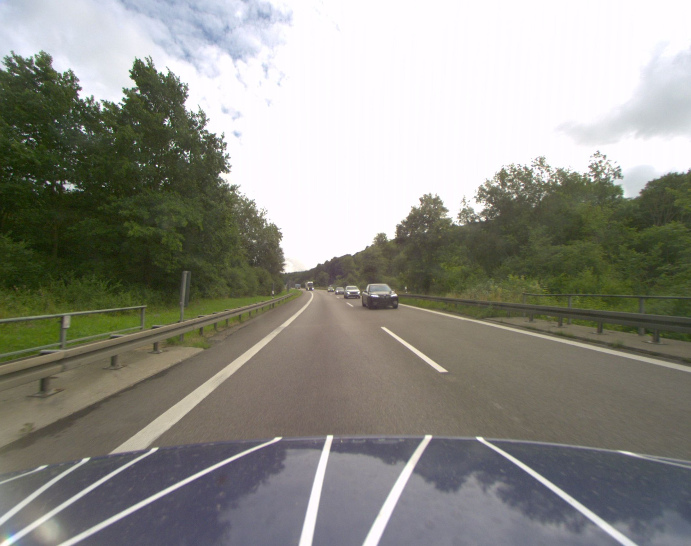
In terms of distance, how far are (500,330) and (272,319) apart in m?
10.8

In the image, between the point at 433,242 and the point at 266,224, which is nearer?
the point at 433,242

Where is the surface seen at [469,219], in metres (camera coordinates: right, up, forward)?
(14.53, 6.29, 35.96)

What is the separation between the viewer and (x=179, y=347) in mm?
7517

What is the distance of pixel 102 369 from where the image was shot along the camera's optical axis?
4516 millimetres

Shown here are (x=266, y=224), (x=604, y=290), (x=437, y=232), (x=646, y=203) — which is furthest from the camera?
(x=266, y=224)

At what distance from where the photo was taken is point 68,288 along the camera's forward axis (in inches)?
610

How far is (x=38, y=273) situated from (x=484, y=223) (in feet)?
127

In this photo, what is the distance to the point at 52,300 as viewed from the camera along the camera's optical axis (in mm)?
12712

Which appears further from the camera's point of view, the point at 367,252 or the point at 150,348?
the point at 367,252

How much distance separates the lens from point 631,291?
16.9 meters

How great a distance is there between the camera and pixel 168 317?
1394 cm

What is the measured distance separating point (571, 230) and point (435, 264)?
43.1 ft

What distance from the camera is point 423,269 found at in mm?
35126

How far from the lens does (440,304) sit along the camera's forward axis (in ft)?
61.0

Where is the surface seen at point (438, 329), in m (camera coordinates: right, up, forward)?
(3.46, -2.12, 11.07)

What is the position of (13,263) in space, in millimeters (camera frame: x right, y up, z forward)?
(-16025, 469, 13249)

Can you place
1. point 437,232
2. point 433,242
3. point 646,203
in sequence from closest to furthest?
point 437,232, point 433,242, point 646,203

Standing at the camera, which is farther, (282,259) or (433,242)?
(282,259)

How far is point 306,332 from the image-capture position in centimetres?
1078

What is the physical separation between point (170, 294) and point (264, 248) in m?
42.1

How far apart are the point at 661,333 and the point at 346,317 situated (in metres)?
12.0

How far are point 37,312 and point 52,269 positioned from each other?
5708mm
